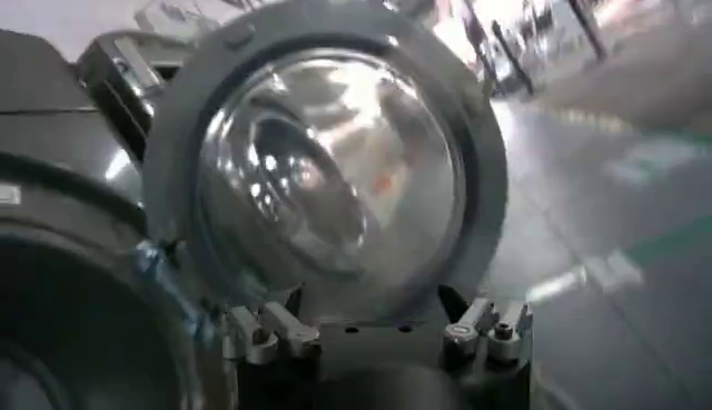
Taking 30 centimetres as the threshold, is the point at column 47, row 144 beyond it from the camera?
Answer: Yes
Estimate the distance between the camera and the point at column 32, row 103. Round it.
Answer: Around 54 centimetres.
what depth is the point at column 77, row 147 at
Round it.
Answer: Depth: 56 centimetres.
